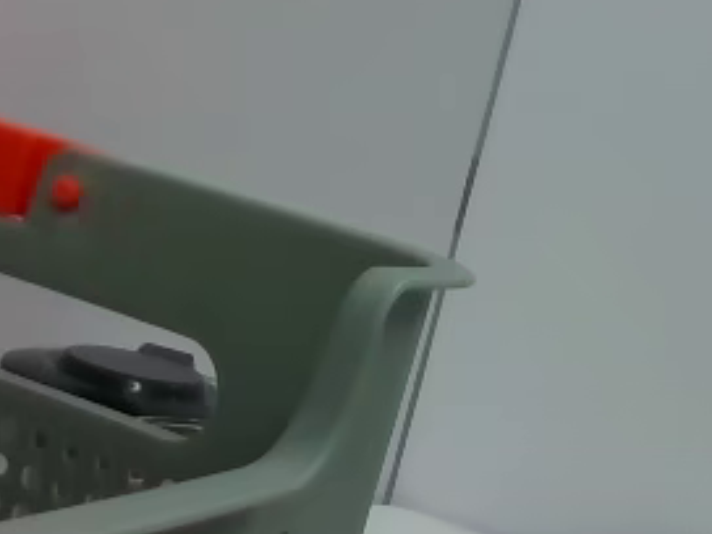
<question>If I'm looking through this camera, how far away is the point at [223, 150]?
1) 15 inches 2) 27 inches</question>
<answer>2)</answer>
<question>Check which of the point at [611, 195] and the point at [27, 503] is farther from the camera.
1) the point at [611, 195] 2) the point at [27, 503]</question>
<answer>1)</answer>
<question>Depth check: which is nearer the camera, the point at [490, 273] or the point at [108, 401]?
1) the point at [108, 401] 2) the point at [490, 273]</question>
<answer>1)</answer>
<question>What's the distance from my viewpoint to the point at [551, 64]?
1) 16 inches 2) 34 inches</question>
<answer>2)</answer>
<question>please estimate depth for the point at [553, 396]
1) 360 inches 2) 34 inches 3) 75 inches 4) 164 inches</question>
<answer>2)</answer>
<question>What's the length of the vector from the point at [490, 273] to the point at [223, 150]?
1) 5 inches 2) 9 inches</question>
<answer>2)</answer>
